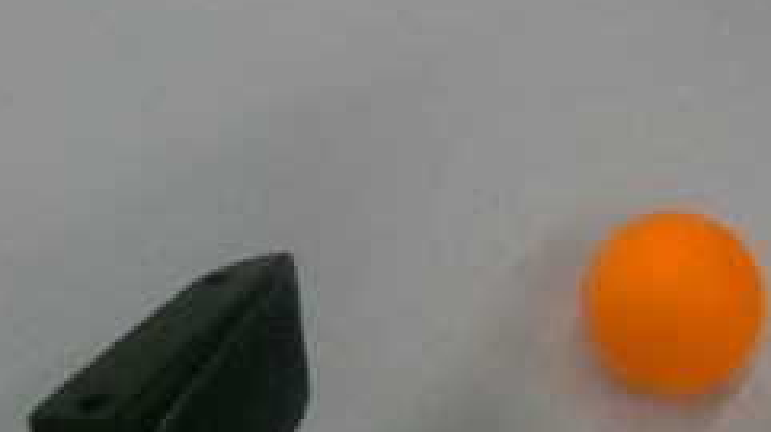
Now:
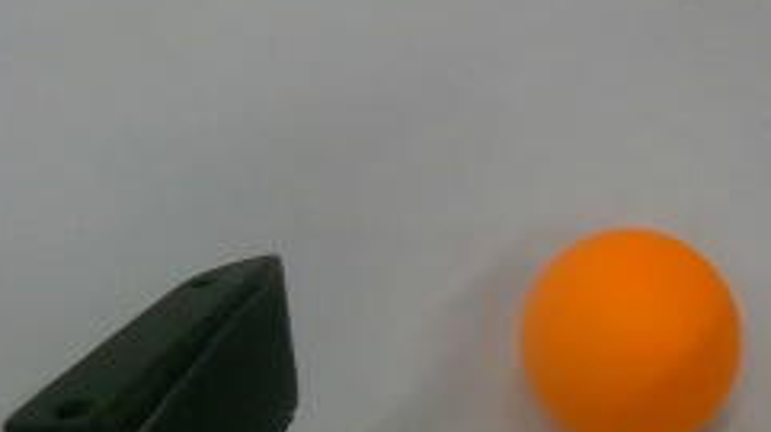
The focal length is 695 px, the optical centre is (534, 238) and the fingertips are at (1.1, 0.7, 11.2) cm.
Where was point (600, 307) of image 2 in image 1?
[649, 277]
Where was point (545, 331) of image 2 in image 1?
[599, 300]
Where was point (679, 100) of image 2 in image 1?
[710, 103]
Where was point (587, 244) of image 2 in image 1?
[638, 226]
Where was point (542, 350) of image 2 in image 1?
[597, 313]
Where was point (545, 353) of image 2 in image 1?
[600, 316]
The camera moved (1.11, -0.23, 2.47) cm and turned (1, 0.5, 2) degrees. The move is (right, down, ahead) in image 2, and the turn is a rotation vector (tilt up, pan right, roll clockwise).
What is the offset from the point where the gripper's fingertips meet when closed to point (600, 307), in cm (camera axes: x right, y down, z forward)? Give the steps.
Same point in image 1: (649, 277)
Lens distortion: small
With the camera's turn undone = (649, 277) rotated by (-1, -0.5, -2) degrees = (644, 285)
Shift in x = 644 - 600 = 44 px
Pixels from centre = 644 - 534 = 110 px
Depth = (focal length * move right - pixels from centre * move ahead) / shift = (695 * 1.11 - 110 * 2.47) / 44 = (771.45 - 271.7) / 44 = 499.75 / 44 = 11.4 cm
Right of the camera = (x - centre x) * depth / focal length = (600 - 534) * 11.4 / 695 = 1.1 cm
Down from the camera = (y - centre y) * depth / focal length = (307 - 238) * 11.4 / 695 = 1.1 cm
From the fingertips = (right, down, depth) - fingertips = (1.1, 1.1, 11.4) - (1.1, 0.7, 11.2) = (0.0, 0.4, 0.2) cm
Between the fingers? yes
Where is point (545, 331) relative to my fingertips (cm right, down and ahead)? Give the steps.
Same point in image 1: (599, 300)
Lens distortion: small
With the camera's turn undone = (599, 300) rotated by (-1, -0.5, -2) degrees = (595, 310)
Shift in x = 595 - 545 = 50 px
Pixels from centre = 595 - 534 = 61 px
Depth = (focal length * move right - pixels from centre * move ahead) / shift = (695 * 1.11 - 61 * 2.47) / 50 = (771.45 - 150.67) / 50 = 620.78 / 50 = 12.4 cm
Right of the camera = (x - centre x) * depth / focal length = (545 - 534) * 12.4 / 695 = 0.2 cm
Down from the camera = (y - centre y) * depth / focal length = (331 - 238) * 12.4 / 695 = 1.7 cm
From the fingertips = (right, down, depth) - fingertips = (0.2, 1.7, 12.4) - (1.1, 0.7, 11.2) = (-0.9, 1.0, 1.2) cm
Between the fingers? maybe
